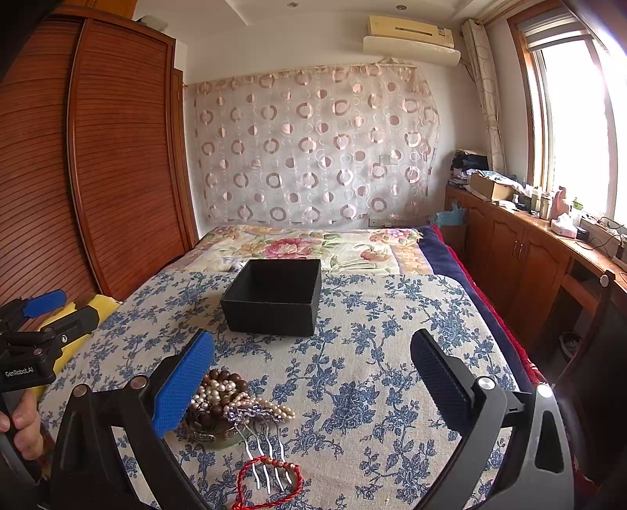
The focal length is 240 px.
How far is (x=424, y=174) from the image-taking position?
75.28 inches

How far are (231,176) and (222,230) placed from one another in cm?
89.2

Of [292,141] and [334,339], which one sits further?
[292,141]

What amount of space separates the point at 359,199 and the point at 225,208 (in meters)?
1.30

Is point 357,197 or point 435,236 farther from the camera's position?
point 357,197

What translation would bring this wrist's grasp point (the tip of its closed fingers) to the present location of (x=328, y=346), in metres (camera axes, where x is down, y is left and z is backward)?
(0.070, -0.021, -0.177)

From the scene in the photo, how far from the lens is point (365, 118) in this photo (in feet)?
5.82

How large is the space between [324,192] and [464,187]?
126.5cm

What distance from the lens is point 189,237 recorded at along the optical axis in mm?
1424

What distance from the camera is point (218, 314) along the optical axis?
0.38 meters

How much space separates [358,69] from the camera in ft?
5.16

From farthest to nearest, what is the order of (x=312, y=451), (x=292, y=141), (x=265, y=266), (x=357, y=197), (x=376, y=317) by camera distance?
1. (x=357, y=197)
2. (x=292, y=141)
3. (x=265, y=266)
4. (x=376, y=317)
5. (x=312, y=451)

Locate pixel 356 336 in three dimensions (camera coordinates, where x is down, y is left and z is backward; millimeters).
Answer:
(98, -60, -318)

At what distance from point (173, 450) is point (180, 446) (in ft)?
0.03

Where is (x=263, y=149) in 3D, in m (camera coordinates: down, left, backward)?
(-1.042, 0.439, -1.982)

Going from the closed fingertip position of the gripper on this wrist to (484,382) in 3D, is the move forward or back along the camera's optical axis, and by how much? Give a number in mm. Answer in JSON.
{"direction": "back", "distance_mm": 72}

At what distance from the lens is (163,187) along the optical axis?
113.9 centimetres

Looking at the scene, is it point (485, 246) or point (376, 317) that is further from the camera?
point (485, 246)

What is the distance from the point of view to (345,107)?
1753mm

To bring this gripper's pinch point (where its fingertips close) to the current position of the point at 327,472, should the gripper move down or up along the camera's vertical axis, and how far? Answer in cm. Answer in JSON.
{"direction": "down", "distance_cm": 14.9}

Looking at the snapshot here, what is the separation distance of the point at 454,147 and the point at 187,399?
247.3 centimetres

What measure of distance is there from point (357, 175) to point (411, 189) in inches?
20.18

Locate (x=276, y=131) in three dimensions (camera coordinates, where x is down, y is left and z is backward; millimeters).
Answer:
(-1187, 313, -1900)

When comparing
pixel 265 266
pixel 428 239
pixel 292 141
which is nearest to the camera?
pixel 265 266

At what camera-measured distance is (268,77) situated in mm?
1667

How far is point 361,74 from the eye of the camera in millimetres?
1591

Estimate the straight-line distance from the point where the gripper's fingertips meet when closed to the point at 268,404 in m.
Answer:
0.14
